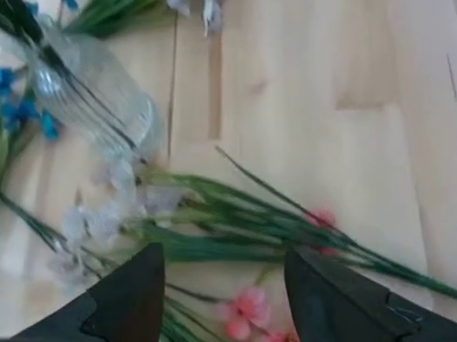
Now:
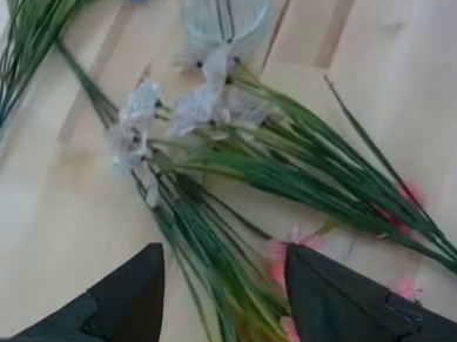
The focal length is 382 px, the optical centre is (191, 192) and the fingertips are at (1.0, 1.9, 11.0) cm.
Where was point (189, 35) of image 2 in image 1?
[102, 154]
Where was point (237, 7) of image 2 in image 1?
[127, 121]
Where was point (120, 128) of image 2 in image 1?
[58, 255]
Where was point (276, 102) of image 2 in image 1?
[184, 184]
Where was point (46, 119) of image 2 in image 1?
[9, 264]
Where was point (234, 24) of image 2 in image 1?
[130, 133]
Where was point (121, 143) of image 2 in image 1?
[63, 268]
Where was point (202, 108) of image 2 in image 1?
[112, 217]
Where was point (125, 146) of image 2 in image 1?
[67, 269]
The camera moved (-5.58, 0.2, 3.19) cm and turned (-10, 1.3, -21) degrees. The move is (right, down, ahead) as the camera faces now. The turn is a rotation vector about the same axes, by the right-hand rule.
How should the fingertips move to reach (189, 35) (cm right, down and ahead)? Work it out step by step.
Match in image 1: (102, 154)
Lens distortion: small
Without the rotation = (102, 154) rotated by (10, -1.3, 21) degrees = (122, 53)
Disparity in x = 122 - 189 = -67 px
Pixels from centre = 122 - 191 = -69 px
Depth = (focal length × move right - pixels from centre × move ahead) / disparity = (382 × (-5.58) - (-69) × 3.19) / (-67) = (-2131.56 - (-220.11)) / (-67) = -1911.45 / (-67) = 28.5 cm
Right of the camera = (x - centre x) × depth / focal length = (189 - 191) × 28.5 / 382 = -0.1 cm
Down from the camera = (y - centre y) × depth / focal length = (35 - 192) × 28.5 / 382 = -11.7 cm
From the fingertips = (right, down, depth) - fingertips = (-0.1, -11.7, 28.5) - (1.0, 1.9, 11.0) = (-1.1, -13.6, 17.5) cm
Would the fingertips close on that exact spot? no
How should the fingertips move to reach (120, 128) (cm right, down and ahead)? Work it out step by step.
Match in image 1: (58, 255)
Lens distortion: small
Without the rotation = (58, 255) rotated by (10, -1.3, 21) degrees = (47, 136)
Disparity in x = 47 - 120 = -73 px
Pixels from centre = 47 - 191 = -144 px
Depth = (focal length × move right - pixels from centre × move ahead) / disparity = (382 × (-5.58) - (-144) × 3.19) / (-73) = (-2131.56 - (-459.36)) / (-73) = -1672.2 / (-73) = 22.9 cm
Right of the camera = (x - centre x) × depth / focal length = (120 - 191) × 22.9 / 382 = -4.3 cm
Down from the camera = (y - centre y) × depth / focal length = (128 - 192) × 22.9 / 382 = -3.8 cm
From the fingertips = (right, down, depth) - fingertips = (-4.3, -3.8, 22.9) - (1.0, 1.9, 11.0) = (-5.3, -5.7, 11.9) cm
Would the fingertips close on that exact spot? no
